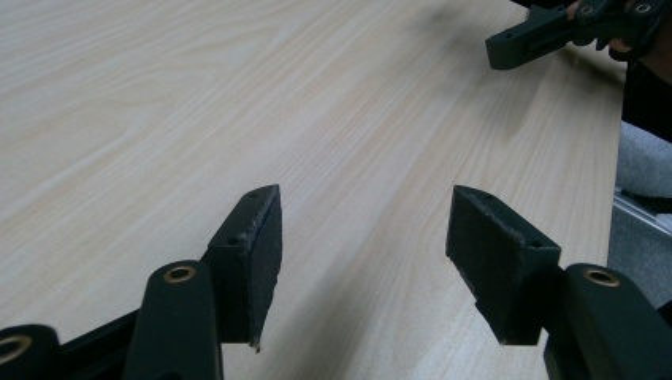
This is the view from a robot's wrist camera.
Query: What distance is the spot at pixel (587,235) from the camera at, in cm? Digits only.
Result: 17.7
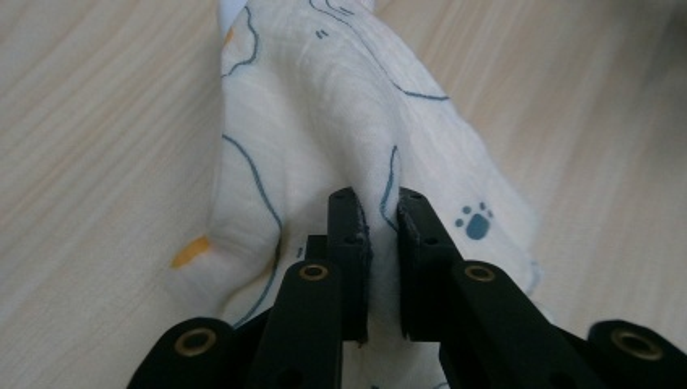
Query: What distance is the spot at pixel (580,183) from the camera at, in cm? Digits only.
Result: 16.7
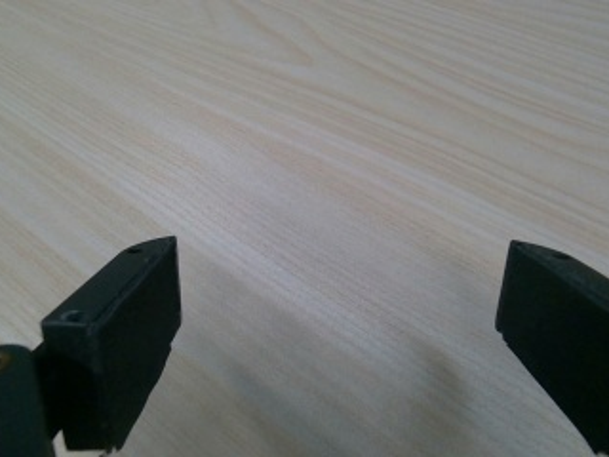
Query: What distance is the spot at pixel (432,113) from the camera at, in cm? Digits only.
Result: 17.2
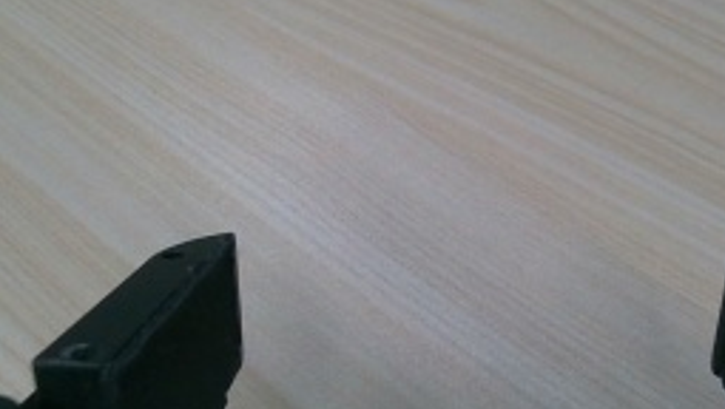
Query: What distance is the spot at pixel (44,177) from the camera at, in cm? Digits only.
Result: 16.0
